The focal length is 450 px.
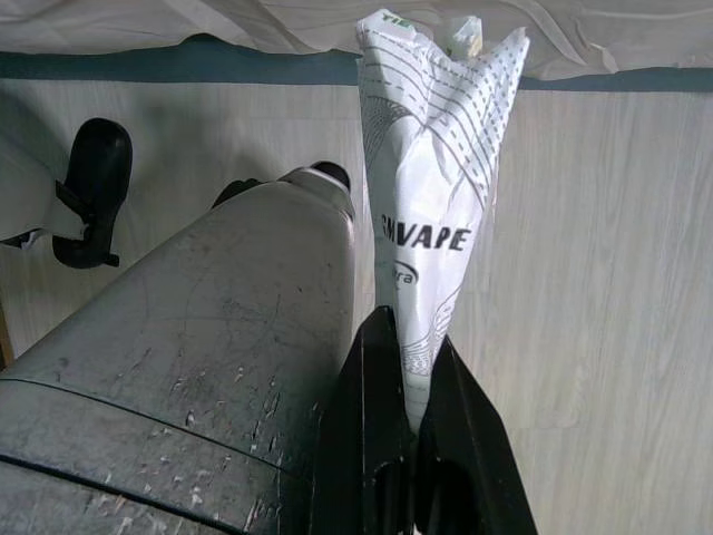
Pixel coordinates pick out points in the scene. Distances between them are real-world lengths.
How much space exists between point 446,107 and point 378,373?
1.71 inches

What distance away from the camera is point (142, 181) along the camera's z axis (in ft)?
1.962

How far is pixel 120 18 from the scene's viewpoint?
0.330 m

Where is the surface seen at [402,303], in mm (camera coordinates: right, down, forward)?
(7, 7, 69)

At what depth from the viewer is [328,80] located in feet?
1.895

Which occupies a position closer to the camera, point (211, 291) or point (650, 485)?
point (211, 291)

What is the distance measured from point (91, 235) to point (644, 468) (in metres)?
0.927

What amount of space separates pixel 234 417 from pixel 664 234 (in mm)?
758

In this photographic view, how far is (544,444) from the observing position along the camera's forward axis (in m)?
0.745

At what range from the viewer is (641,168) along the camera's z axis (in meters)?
0.648

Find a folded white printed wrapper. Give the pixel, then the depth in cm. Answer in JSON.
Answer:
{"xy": [429, 188], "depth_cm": 6.6}

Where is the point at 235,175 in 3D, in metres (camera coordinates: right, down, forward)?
(-0.159, -0.112, 0.600)

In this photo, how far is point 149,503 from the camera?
0.073 metres

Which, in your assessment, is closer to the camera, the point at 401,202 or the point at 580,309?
the point at 401,202

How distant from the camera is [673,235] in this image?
671mm

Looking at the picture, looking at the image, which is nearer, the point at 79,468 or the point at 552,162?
the point at 79,468

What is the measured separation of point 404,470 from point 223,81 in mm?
596

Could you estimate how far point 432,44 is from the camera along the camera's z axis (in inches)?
2.84
